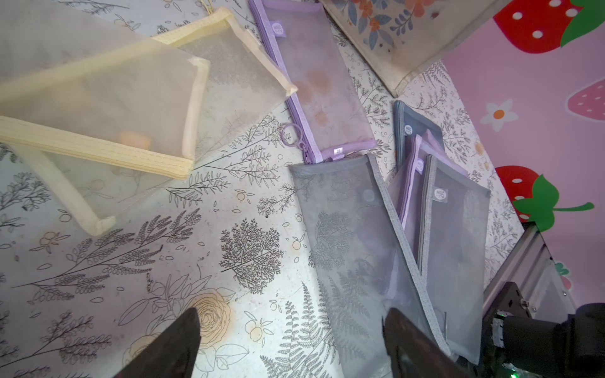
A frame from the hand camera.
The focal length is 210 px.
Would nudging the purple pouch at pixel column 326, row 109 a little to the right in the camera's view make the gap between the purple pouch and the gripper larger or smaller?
Larger
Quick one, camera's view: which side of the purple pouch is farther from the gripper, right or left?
Right
